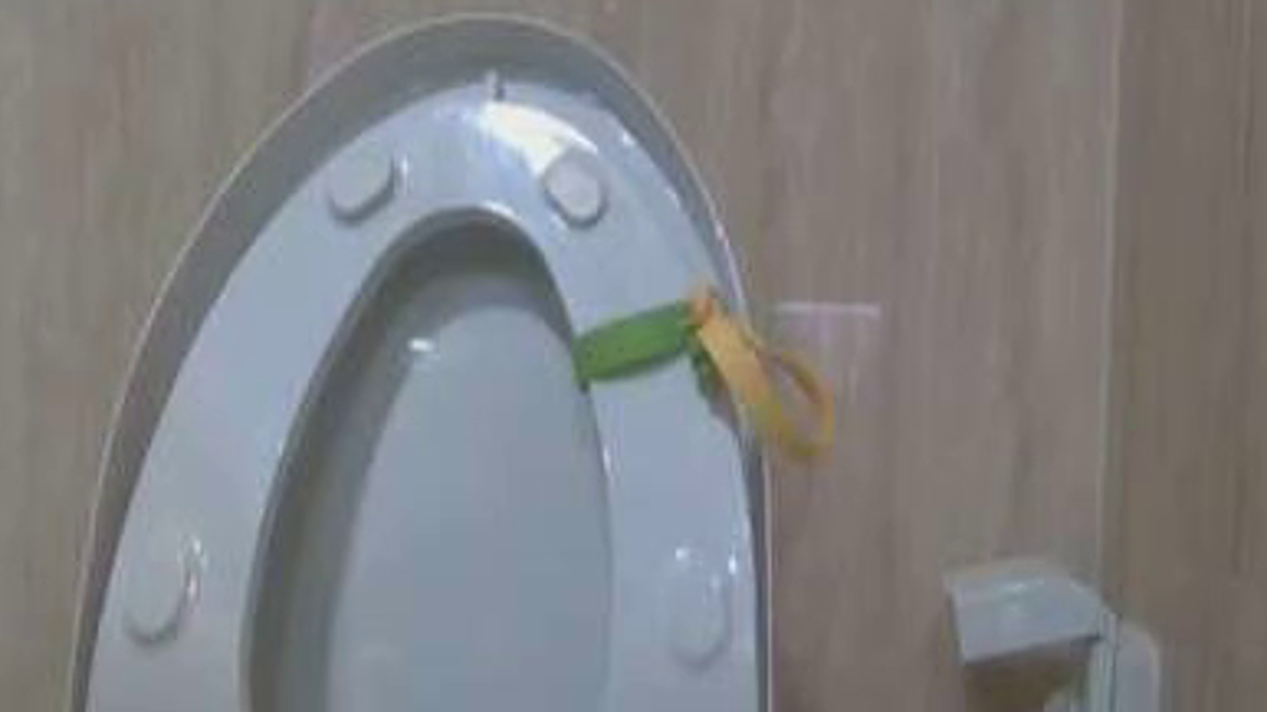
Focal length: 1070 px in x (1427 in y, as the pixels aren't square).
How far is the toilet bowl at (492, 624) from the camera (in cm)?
58.7
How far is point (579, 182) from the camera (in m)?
0.641
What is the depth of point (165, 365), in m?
0.618
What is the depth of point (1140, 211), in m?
0.859
